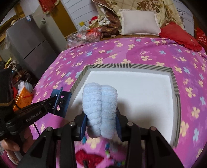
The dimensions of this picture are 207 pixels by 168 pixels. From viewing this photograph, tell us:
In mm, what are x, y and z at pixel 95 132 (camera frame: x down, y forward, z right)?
(56, 90, -6)

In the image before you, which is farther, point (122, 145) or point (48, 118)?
point (48, 118)

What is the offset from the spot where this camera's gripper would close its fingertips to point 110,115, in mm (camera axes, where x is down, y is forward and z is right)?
(-4, -38, 12)

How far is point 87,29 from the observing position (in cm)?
74.3

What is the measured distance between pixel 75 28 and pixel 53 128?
1.307 metres

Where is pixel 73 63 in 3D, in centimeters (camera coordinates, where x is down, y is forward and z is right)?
(-16.5, 48.7, -17.6)

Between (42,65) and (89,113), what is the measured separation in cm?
138.9

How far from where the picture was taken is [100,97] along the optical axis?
0.097m

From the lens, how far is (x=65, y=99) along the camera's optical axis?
17.5cm

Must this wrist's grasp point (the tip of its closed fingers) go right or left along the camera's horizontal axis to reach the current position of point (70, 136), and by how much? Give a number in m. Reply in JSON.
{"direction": "left", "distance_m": 0.027}

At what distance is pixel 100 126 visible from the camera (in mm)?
90

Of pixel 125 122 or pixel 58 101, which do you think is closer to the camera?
pixel 125 122

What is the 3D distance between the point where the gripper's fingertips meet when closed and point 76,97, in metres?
0.176

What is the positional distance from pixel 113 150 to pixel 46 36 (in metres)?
1.979

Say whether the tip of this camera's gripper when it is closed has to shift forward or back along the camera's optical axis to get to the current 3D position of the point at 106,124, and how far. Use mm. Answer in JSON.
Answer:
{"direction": "back", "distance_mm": 41}

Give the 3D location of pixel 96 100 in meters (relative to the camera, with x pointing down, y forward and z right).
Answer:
(0.014, 0.096, -0.004)

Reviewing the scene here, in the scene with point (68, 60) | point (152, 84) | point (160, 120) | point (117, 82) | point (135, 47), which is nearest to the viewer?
point (160, 120)

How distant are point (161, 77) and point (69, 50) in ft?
2.619

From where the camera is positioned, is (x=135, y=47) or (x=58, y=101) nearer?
(x=58, y=101)

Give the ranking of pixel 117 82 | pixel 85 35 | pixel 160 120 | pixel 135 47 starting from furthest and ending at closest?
pixel 85 35 → pixel 135 47 → pixel 117 82 → pixel 160 120

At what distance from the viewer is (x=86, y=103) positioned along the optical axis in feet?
0.322

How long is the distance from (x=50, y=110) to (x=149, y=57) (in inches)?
15.83

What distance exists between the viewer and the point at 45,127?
250mm

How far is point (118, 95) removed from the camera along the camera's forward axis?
0.228m

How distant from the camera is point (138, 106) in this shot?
0.186 meters

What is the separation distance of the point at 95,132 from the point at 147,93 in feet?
0.590

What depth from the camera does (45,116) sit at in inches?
11.31
